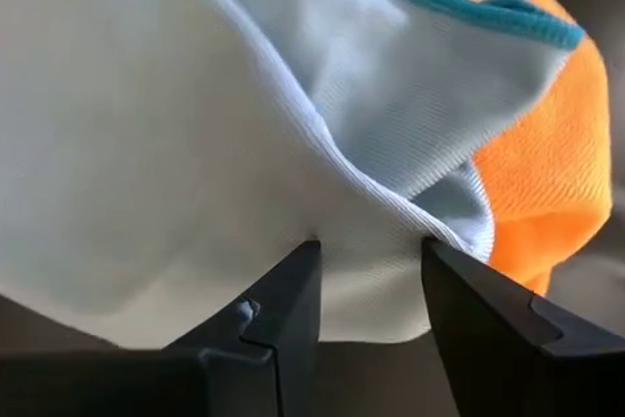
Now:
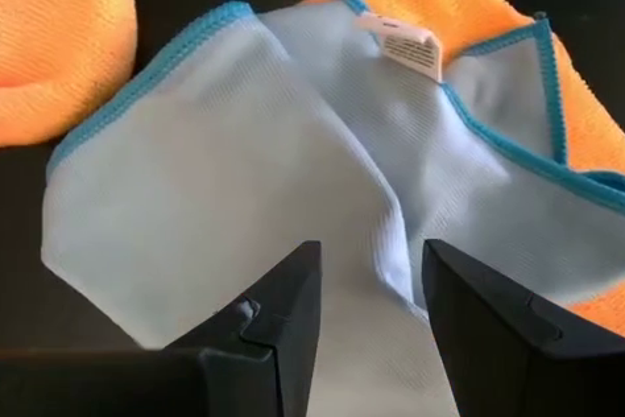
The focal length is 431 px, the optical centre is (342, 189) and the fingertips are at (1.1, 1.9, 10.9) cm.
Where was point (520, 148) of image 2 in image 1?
out of view
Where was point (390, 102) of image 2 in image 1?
out of view
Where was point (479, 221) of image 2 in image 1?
[379, 69]
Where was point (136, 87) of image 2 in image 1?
out of view
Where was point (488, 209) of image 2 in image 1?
[387, 55]
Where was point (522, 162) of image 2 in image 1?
out of view
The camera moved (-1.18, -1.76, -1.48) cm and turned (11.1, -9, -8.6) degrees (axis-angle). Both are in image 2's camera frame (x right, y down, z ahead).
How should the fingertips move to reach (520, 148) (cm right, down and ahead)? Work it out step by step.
In image 1: out of view, so can't triangulate
Estimated depth ≈ 14.7 cm
Right of the camera = (x − centre x) × depth / focal length = (520 − 342) × 14.7 / 431 = 6.1 cm
Down from the camera = (y − centre y) × depth / focal length = (148 − 189) × 14.7 / 431 = -1.4 cm
From the fingertips = (right, down, depth) − fingertips = (6.1, -1.4, 14.7) − (1.1, 1.9, 10.9) = (5.0, -3.3, 3.8) cm
Would closing now pinch that exact spot? no
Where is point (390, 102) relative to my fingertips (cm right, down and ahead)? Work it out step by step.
In image 1: out of view, so can't triangulate
Estimated depth ≈ 14.7 cm
Right of the camera = (x − centre x) × depth / focal length = (390 − 342) × 14.7 / 431 = 1.6 cm
Down from the camera = (y − centre y) × depth / focal length = (102 − 189) × 14.7 / 431 = -3.0 cm
From the fingertips = (right, down, depth) − fingertips = (1.6, -3.0, 14.7) − (1.1, 1.9, 10.9) = (0.5, -4.9, 3.8) cm
Would closing now pinch that exact spot? no
